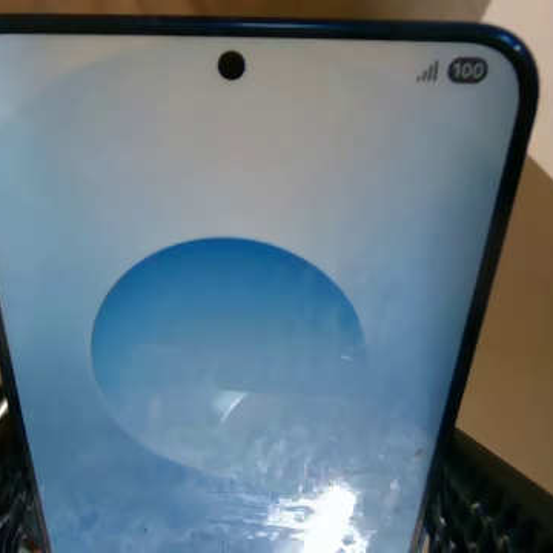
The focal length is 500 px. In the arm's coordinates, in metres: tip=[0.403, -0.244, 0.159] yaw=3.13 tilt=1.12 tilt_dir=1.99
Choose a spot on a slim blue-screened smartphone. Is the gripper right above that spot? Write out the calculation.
Slim blue-screened smartphone: at (231, 307)
Spot straight below the gripper: (229, 453)
Gap right in the image ≈ 0.017 m
Gap up in the image ≈ 0.027 m
Image right, in the arm's axes = (cos(yaw), sin(yaw)) = (cos(3.13), sin(3.13)) = (-1.000, 0.012)
Image up, in the arm's axes = (-sin(yaw), cos(yaw)) = (-0.012, -1.000)
Move = gap right × image right + gap up × image up = 0.017 × (-1.000, 0.012) + 0.027 × (-0.012, -1.000) = (-0.017, -0.027) m
Target = tip + move = (0.403, -0.244) + (-0.017, -0.027) = (0.386, -0.271) m
Distance to move = √((-0.017)² + (-0.027)²) = 0.032 m
Lined up (within 0.02 m)? 0.032 ≥ 0.02, so no
